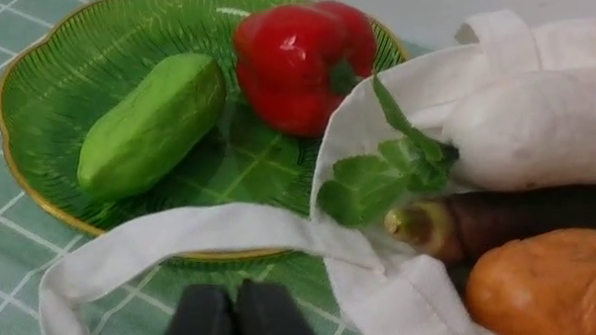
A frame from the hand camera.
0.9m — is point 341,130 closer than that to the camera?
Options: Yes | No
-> Yes
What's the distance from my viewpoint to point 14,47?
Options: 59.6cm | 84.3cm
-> 59.6cm
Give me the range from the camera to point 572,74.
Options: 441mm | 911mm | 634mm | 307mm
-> 441mm
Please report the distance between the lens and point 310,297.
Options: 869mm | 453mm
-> 453mm
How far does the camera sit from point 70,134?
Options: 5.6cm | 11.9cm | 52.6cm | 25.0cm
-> 52.6cm
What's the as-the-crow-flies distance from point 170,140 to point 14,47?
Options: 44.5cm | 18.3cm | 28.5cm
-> 18.3cm
